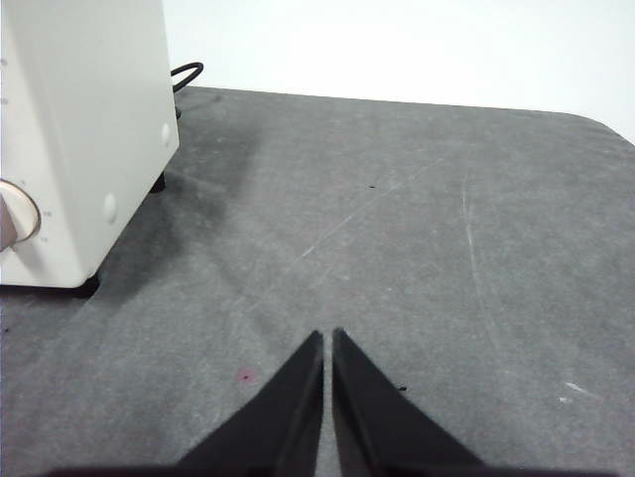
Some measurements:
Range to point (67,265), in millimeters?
approximately 247mm

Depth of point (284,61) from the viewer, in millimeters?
approximately 647mm

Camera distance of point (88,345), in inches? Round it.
approximately 10in

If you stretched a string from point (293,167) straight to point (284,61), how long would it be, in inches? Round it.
approximately 10in

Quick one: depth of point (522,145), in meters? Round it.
approximately 0.57m

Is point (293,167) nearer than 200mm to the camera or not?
no

